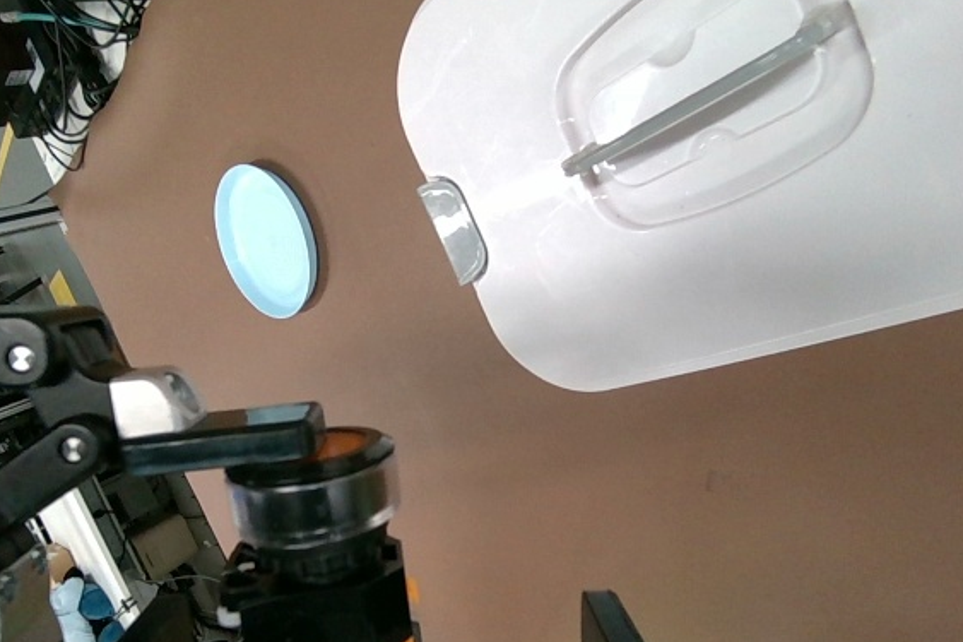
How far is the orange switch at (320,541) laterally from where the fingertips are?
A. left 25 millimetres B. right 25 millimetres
A
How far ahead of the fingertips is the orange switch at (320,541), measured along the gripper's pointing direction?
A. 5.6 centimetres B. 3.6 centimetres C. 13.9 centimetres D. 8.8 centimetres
A
